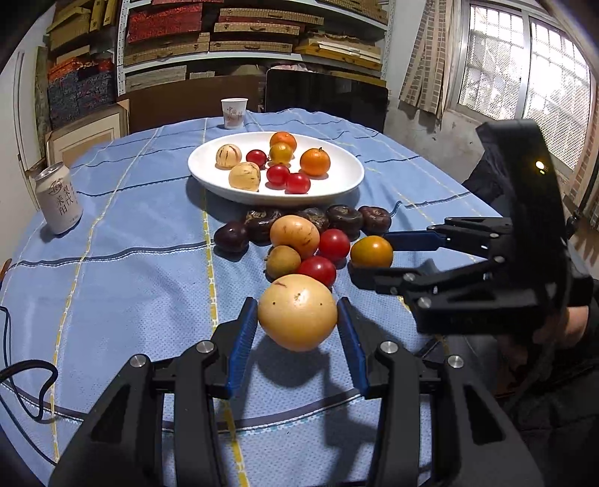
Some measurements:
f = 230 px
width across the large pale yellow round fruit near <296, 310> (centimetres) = 4
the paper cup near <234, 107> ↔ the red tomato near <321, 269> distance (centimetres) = 54
